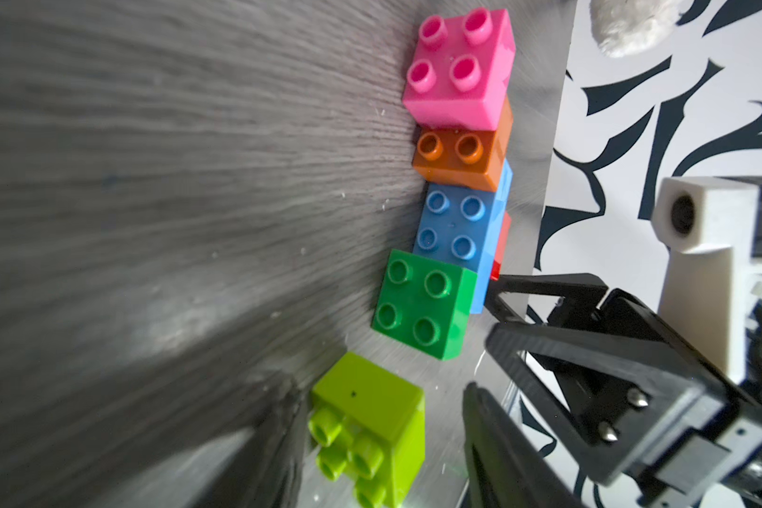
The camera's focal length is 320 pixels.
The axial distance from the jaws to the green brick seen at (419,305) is 2.8 centimeters.
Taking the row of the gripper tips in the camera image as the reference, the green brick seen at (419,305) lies above it.
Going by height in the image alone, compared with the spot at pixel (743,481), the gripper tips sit higher.
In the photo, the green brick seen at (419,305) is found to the right of the gripper.
